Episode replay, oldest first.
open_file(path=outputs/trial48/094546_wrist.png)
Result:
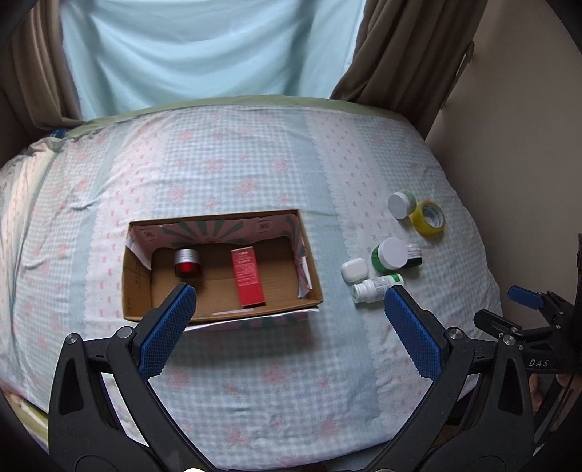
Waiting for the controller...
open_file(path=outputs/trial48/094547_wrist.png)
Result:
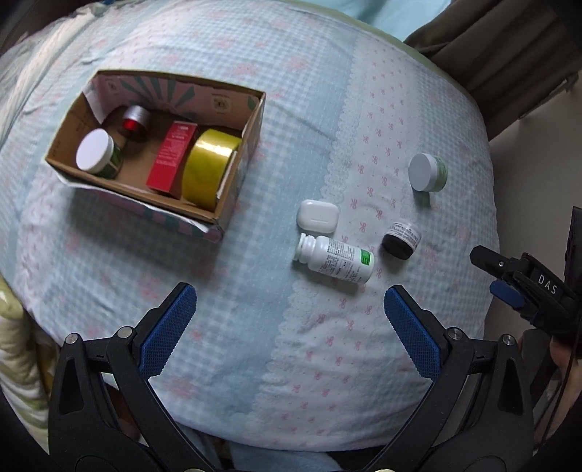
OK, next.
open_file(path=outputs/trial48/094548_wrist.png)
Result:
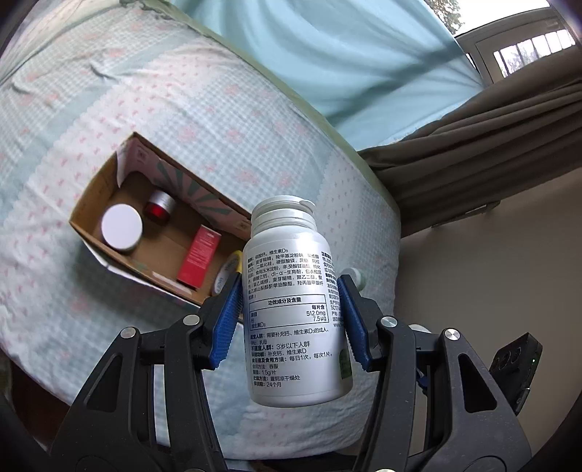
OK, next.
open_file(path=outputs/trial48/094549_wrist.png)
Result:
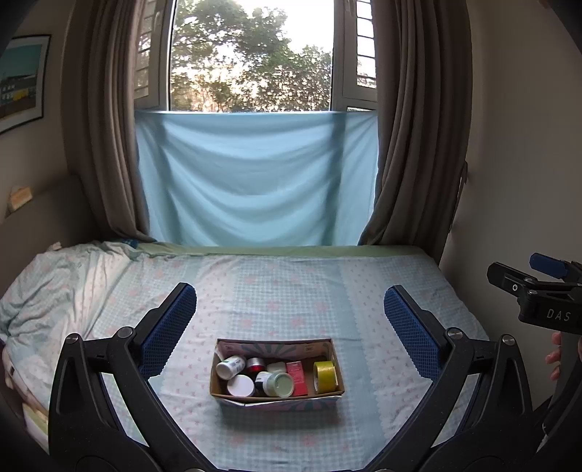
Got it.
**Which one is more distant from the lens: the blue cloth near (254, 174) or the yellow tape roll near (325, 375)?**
The blue cloth.

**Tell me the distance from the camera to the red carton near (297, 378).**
47.6 centimetres.

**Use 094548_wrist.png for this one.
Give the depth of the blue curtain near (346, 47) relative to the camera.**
63.2 centimetres.

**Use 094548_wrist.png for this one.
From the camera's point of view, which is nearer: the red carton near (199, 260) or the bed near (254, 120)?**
The red carton.

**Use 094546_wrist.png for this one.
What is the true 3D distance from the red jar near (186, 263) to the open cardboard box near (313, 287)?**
21.5 centimetres.

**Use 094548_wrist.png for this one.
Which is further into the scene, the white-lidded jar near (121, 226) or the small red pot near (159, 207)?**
The small red pot.

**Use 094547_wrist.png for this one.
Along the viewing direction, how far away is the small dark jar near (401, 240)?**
28.2 centimetres.

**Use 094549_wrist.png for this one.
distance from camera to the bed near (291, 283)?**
82.9 centimetres.

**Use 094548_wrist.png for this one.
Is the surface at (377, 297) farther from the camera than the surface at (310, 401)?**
Yes.

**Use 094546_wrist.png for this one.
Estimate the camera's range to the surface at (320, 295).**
31.3 centimetres.

